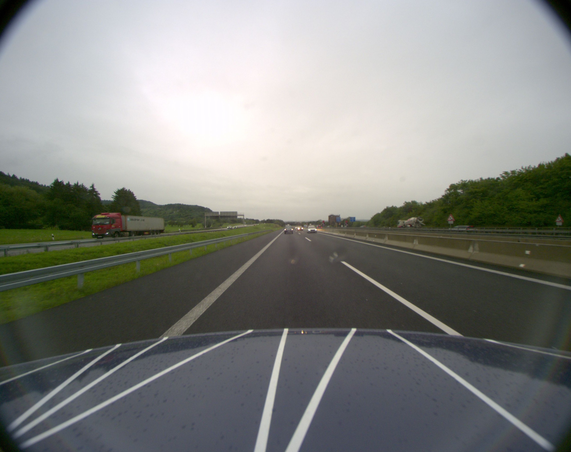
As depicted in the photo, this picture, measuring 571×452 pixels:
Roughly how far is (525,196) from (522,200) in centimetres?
155

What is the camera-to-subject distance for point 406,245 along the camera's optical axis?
40.0 ft

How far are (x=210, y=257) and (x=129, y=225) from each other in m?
30.4

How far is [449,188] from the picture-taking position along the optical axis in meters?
61.3

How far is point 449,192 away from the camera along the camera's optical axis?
196ft

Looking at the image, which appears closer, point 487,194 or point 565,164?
point 565,164

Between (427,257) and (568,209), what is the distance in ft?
147

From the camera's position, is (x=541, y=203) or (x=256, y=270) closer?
(x=256, y=270)

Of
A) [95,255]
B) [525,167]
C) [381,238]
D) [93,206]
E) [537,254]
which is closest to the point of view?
[537,254]

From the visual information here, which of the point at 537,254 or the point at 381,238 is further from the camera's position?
the point at 381,238

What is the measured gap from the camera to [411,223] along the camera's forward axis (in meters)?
51.6

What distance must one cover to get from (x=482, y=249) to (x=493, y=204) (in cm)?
5309

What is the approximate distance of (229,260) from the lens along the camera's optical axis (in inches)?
397

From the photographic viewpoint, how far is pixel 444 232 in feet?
95.3

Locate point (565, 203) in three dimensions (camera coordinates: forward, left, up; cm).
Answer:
(3260, -4530, 402)

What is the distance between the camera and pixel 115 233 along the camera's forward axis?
1172 inches

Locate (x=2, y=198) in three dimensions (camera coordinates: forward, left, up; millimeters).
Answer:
(57591, 81506, 8644)

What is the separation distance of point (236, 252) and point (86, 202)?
270 feet

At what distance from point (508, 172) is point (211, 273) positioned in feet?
215

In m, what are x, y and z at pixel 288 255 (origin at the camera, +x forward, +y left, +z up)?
(11.23, -0.07, -1.55)

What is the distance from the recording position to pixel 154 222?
40.4 m

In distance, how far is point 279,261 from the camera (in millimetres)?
9503

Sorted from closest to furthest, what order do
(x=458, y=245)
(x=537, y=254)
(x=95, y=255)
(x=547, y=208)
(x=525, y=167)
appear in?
(x=537, y=254)
(x=458, y=245)
(x=95, y=255)
(x=547, y=208)
(x=525, y=167)
